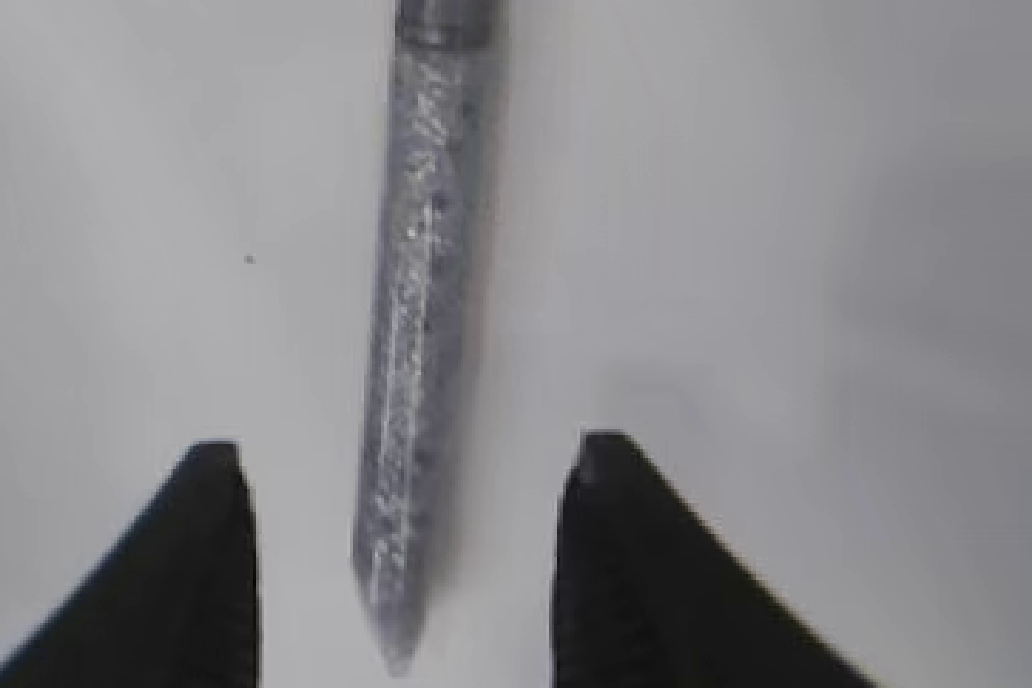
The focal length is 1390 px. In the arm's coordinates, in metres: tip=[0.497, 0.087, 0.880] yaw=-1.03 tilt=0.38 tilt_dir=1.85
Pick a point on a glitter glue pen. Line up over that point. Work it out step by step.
Glitter glue pen: pixel (427, 240)
Going straight down, the gripper lands at: (608, 170)
Gap right in the image ≈ -0.023 m
Gap up in the image ≈ -0.009 m
Image right, in the arm's axes = (cos(yaw), sin(yaw)) = (cos(-1.03), sin(-1.03)) = (0.515, -0.857)
Image up, in the arm's axes = (-sin(yaw), cos(yaw)) = (0.857, 0.515)
Move = gap right × image right + gap up × image up = -0.023 × (0.515, -0.857) + (-0.009) × (0.857, 0.515) = (-0.020, 0.015) m
Goal = tip + move = (0.497, 0.087) + (-0.020, 0.015) = (0.477, 0.102) m
Distance to move = √((-0.020)² + 0.015²) = 0.025 m
Lined up already (within 0.02 m)? 0.025 ≥ 0.02, so no
